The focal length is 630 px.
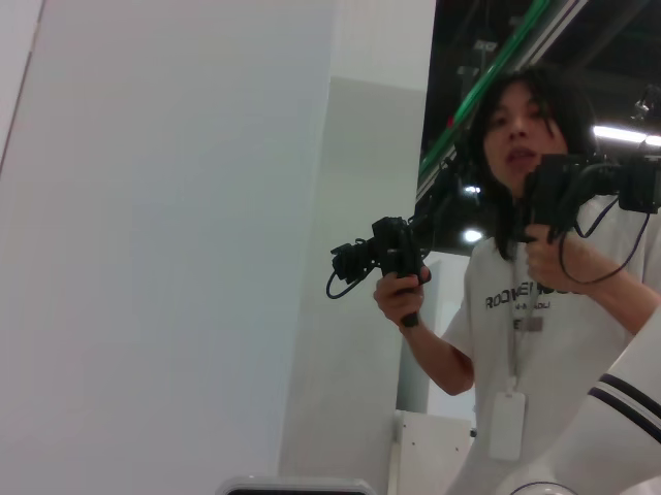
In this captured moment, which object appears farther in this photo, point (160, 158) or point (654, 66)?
point (654, 66)

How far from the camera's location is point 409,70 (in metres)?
2.006

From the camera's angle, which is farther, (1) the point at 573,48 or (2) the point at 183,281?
(1) the point at 573,48

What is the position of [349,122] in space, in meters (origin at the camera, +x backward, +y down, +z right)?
(-1.941, -0.397, 0.080)

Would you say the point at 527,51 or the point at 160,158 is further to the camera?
the point at 527,51

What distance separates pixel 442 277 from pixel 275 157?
102.34 inches

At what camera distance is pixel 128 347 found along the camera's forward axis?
0.740 meters

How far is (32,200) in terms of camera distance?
762 mm

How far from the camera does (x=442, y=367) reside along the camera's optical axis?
1.169 m

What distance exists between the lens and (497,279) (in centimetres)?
112.9

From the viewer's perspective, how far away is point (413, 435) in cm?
172.2

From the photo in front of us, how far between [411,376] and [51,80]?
90.11 inches

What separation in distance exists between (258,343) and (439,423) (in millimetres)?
1088

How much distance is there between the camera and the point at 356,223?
6.152 feet

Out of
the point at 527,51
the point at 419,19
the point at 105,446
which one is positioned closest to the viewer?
the point at 105,446

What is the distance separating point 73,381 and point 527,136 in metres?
0.821

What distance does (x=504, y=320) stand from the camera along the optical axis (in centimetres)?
110.1

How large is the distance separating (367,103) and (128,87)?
123.5 cm

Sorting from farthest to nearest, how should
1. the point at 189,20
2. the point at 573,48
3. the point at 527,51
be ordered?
the point at 573,48, the point at 527,51, the point at 189,20

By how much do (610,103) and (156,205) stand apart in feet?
14.451

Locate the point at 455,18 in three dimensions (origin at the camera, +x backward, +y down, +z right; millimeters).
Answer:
(-4512, -1659, 940)

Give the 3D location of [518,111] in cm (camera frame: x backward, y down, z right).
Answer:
(-111.4, -24.5, 34.3)

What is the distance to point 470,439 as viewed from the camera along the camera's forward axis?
1670mm
